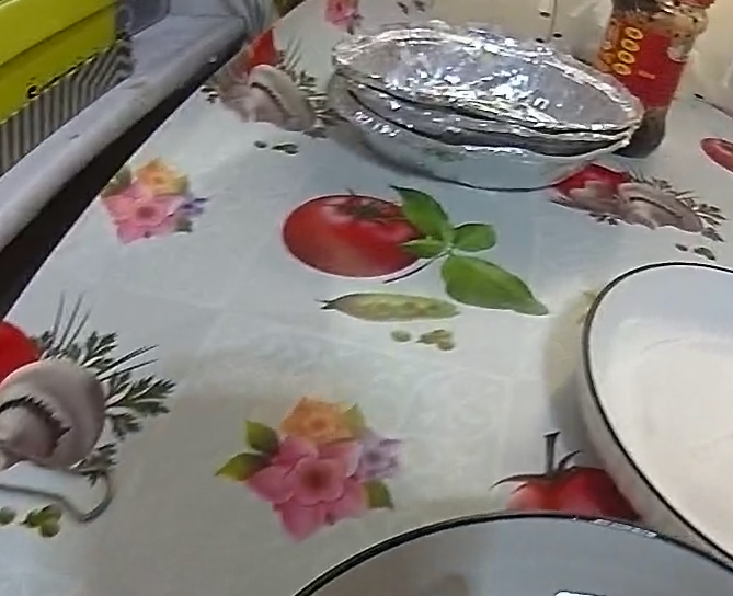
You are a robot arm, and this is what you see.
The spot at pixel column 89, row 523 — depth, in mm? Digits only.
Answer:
200
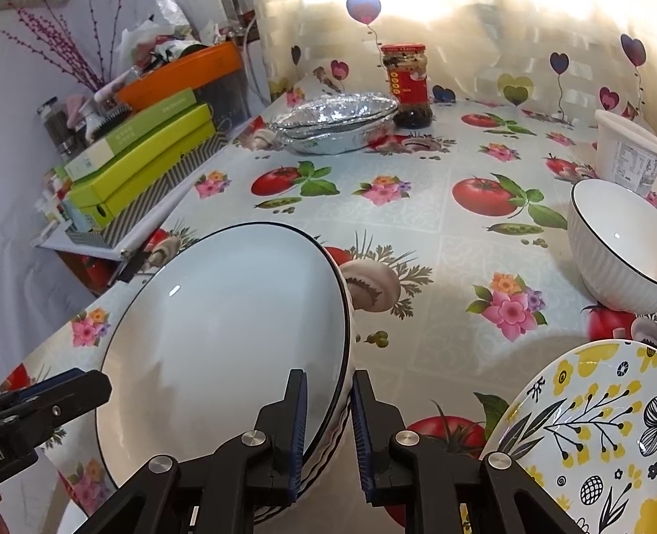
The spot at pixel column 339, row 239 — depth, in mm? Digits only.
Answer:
265
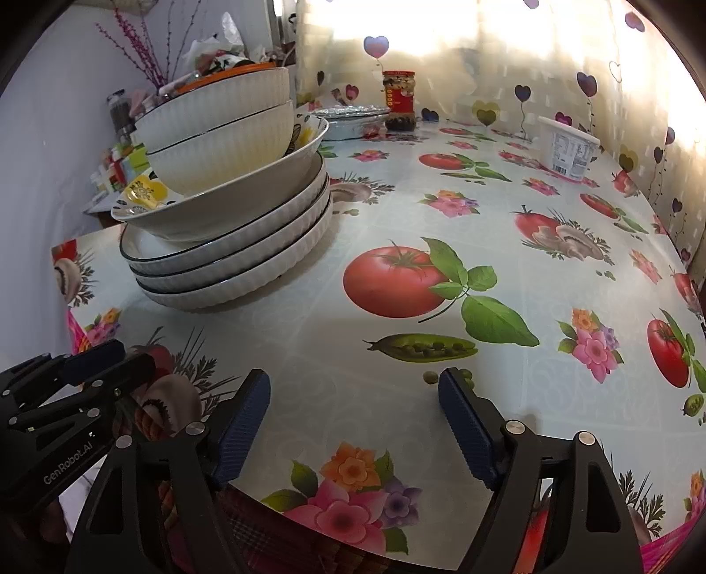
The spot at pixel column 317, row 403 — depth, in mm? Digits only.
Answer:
122
